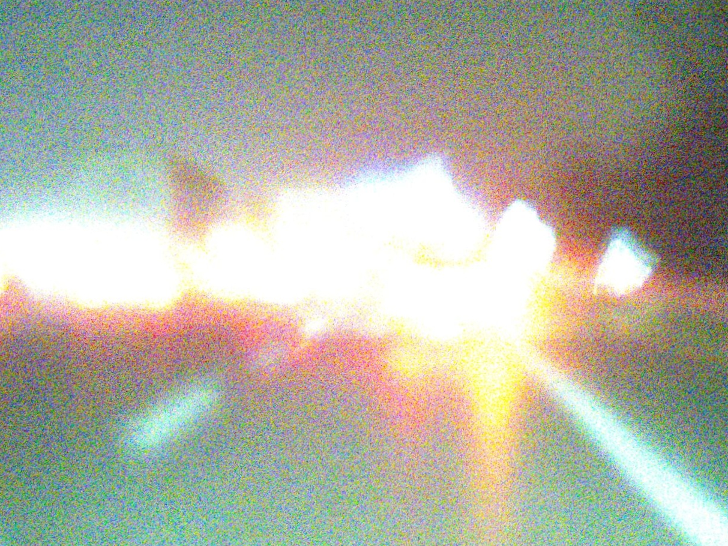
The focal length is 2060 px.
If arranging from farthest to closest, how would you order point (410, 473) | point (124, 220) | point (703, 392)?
point (124, 220)
point (703, 392)
point (410, 473)

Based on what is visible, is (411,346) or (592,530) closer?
(592,530)

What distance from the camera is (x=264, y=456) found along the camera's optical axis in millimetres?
15061

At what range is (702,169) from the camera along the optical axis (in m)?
37.4

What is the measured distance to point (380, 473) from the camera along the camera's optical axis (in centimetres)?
1398

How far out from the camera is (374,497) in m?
12.5

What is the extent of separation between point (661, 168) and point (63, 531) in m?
27.6

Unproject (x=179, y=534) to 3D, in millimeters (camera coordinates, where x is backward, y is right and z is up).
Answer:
(-11289, -1006, -1424)

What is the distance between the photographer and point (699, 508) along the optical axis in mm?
12256

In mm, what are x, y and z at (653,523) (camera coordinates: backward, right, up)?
(-11554, 1633, -1406)

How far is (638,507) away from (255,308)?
44.7 m

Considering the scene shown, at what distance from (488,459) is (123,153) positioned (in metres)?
39.3

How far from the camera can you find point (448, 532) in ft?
37.0

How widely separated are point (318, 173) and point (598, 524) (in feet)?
215

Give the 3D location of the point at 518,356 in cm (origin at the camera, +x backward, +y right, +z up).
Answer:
(-3044, 229, -123)

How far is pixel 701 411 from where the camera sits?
37575mm

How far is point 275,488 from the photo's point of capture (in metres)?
13.3

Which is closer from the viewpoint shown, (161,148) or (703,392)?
(703,392)

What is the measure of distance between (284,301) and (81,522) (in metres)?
44.9

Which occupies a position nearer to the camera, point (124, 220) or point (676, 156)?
point (676, 156)

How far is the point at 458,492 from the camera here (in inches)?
511

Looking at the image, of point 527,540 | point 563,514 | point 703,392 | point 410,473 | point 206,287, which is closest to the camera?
point 527,540

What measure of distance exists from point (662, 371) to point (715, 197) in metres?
3.32
